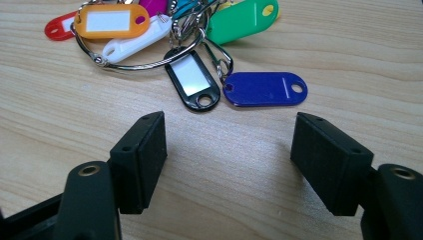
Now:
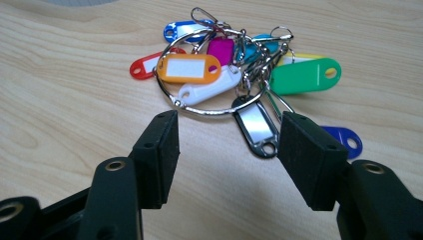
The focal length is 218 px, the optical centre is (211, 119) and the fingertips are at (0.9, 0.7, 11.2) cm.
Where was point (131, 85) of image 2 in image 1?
[46, 47]
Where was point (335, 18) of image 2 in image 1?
out of view
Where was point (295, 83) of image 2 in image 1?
[233, 28]
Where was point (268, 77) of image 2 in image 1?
[204, 25]
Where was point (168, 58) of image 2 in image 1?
[86, 11]
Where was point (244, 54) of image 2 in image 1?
[177, 2]
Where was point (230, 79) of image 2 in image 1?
[160, 29]
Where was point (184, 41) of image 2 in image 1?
out of view
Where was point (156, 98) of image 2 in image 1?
[76, 59]
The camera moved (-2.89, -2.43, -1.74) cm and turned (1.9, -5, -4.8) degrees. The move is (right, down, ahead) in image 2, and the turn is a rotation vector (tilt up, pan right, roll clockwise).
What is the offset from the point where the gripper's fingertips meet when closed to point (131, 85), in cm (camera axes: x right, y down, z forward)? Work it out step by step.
Match in image 1: (46, 47)
Lens distortion: small
Without the rotation = (46, 47) rotated by (-1.9, 5, 4.8) degrees = (81, 47)
Shift in x = 81 - 131 = -50 px
Pixels from centre = 81 - 211 = -130 px
Depth = (focal length · move right - pixels from centre · move ahead) / shift = (218 · (-2.89) - (-130) · (-1.74)) / (-50) = (-630.02 - 226.2) / (-50) = -856.22 / (-50) = 17.1 cm
Right of the camera = (x - centre x) · depth / focal length = (131 - 211) · 17.1 / 218 = -6.3 cm
Down from the camera = (y - centre y) · depth / focal length = (85 - 119) · 17.1 / 218 = -2.7 cm
Offset = (right, down, depth) - fingertips = (-6.3, -2.7, 17.1) - (0.9, 0.7, 11.2) = (-7.2, -3.4, 5.9) cm
Would the fingertips close on that exact spot? no
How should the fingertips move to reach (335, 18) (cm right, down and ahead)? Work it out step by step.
Match in image 1: out of view, so can't triangulate
Depth ≈ 20.1 cm
Right of the camera ≈ 11.6 cm
Down from the camera ≈ -9.4 cm
Offset = (right, down, depth) - fingertips = (11.6, -9.4, 20.1) - (0.9, 0.7, 11.2) = (10.7, -10.1, 8.9) cm
Would the fingertips close on that exact spot? no
